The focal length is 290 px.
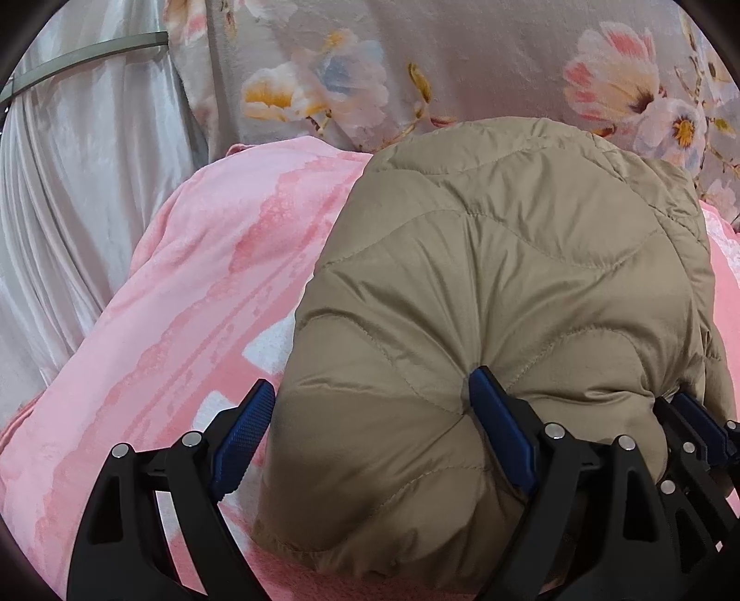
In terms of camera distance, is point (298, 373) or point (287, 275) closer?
point (298, 373)

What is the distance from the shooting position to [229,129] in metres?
0.447

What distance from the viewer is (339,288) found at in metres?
0.121

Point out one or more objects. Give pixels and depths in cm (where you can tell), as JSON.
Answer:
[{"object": "tan quilted jacket", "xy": [500, 296], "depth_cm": 10.8}, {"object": "silvery curtain", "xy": [70, 194]}, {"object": "pink blanket", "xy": [194, 287], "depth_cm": 29.9}]

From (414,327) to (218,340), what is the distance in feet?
0.623

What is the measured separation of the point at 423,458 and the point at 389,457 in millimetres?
11

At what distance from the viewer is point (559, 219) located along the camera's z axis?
10.3cm

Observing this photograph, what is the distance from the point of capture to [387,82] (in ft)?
1.152

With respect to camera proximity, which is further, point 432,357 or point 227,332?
point 227,332

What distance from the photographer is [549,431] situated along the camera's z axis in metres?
0.064

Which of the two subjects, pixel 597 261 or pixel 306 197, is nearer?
pixel 597 261

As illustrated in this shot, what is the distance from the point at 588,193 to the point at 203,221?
0.418 meters

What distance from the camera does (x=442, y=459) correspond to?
8.0 centimetres

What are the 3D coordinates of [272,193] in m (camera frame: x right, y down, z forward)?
(-0.126, -0.138, 0.337)

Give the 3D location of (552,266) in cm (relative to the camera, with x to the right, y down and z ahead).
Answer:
(7.5, -1.4, 9.9)

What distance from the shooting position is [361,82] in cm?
36.2

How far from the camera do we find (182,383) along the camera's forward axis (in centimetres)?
18.9

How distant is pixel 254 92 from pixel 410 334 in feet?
1.789
